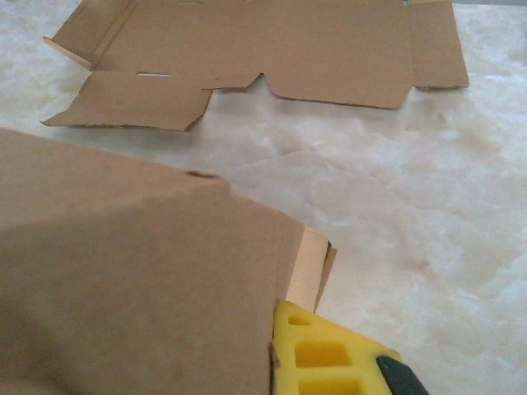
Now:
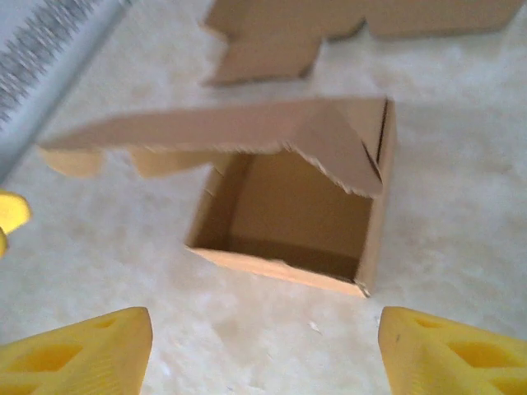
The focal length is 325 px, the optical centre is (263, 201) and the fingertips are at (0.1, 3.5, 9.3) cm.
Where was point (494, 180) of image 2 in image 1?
[412, 278]
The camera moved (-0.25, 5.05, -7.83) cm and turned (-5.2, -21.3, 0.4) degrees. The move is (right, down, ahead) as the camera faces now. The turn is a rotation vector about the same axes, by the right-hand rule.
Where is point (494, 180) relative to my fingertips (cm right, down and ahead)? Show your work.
In image 1: (412, 278)
Lens distortion: small
With the camera's turn undone = (412, 278) rotated by (5.2, 21.3, -0.4) degrees = (594, 264)
Parallax in x = 594 - 494 = 100 px
Pixels from centre = 594 - 263 = 331 px
Depth = (focal length * move right - pixels from centre * move ahead) / parallax = (325 * (-0.25) - 331 * (-7.83)) / 100 = (-81.25 - (-2591.73)) / 100 = 2510.48 / 100 = 25.1 cm
Right of the camera ≈ 18.1 cm
Down from the camera ≈ -1.6 cm
From the fingertips = (right, down, depth) - fingertips = (18.1, -1.6, 25.1) - (0.1, 3.5, 9.3) = (18.0, -5.1, 15.8) cm
Between the fingers? no
